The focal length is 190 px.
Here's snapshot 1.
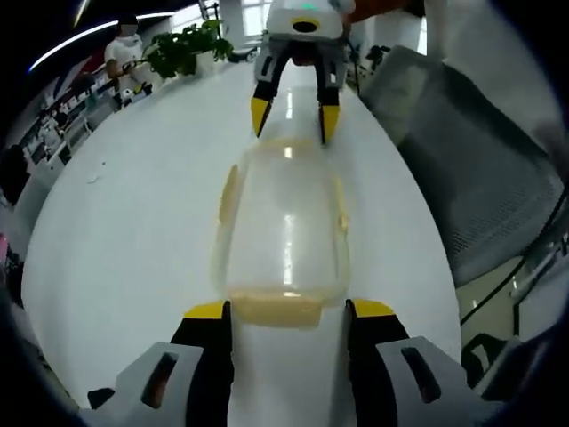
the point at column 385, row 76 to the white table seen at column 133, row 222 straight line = 0.536 meters
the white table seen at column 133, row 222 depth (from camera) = 0.177 meters
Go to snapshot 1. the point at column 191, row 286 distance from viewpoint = 0.140 meters
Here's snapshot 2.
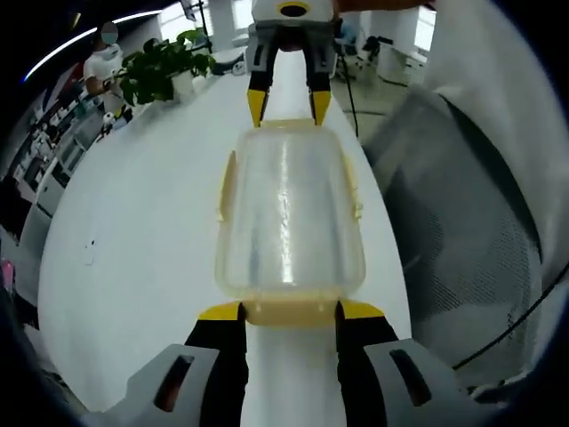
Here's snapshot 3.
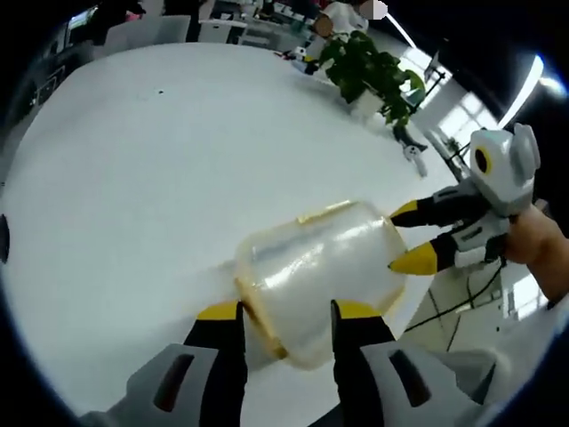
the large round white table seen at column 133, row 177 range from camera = 0.176 meters
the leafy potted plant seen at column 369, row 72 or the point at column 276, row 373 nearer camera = the point at column 276, row 373
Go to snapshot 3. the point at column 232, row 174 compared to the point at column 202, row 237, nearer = the point at column 202, row 237
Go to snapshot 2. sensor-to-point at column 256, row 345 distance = 0.180 meters
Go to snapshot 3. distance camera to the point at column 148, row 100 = 0.244 meters
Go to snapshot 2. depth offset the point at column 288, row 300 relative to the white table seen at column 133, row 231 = -0.139 meters
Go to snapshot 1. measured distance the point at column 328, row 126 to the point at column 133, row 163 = 0.336 meters
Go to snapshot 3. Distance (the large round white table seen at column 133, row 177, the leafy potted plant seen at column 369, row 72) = 0.604 meters
